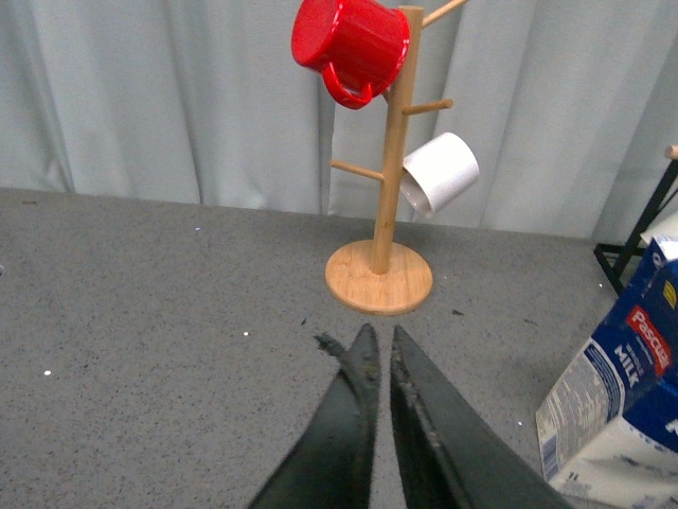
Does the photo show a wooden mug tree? yes
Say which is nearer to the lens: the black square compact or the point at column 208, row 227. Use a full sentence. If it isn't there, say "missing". missing
